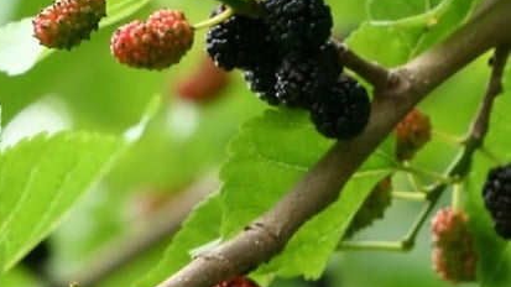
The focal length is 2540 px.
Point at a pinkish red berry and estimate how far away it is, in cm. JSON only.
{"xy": [154, 40], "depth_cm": 52.5}
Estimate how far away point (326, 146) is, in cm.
53.8
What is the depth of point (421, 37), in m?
0.553
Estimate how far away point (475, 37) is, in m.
0.536
